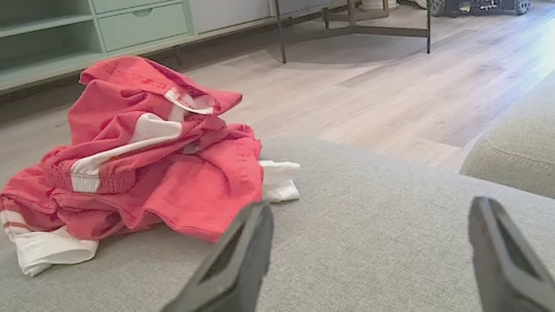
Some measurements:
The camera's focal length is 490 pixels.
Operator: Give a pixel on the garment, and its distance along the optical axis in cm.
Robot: (136, 161), 42.5 cm
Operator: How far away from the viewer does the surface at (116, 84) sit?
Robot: Roughly 46.6 cm.
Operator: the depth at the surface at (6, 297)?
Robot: It's about 40.9 cm away.
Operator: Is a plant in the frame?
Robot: No
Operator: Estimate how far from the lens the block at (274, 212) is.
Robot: I can't see the block here.
